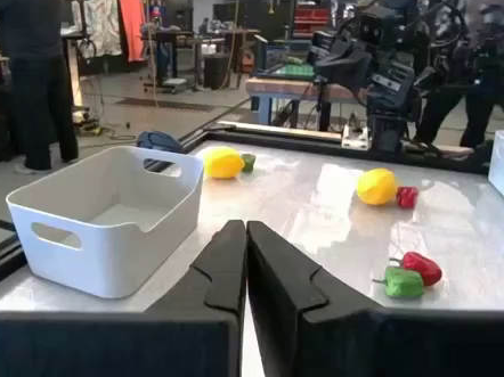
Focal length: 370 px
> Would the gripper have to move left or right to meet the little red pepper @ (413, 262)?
right
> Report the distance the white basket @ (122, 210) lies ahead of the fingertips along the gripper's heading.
35.0 centimeters
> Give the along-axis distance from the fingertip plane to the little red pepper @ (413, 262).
21.2 centimeters
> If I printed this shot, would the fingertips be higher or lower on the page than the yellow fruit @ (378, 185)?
lower
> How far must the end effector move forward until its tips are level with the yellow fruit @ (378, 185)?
37.0 centimeters
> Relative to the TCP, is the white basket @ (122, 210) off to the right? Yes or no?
no
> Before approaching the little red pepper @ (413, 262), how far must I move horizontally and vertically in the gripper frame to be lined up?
right by 18.3 centimeters, then down by 14.7 centimeters
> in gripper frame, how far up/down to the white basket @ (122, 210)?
down by 15.6 centimeters
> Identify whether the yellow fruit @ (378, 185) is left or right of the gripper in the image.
right
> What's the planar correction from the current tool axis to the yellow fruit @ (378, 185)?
right by 21.0 centimeters, then down by 12.8 centimeters
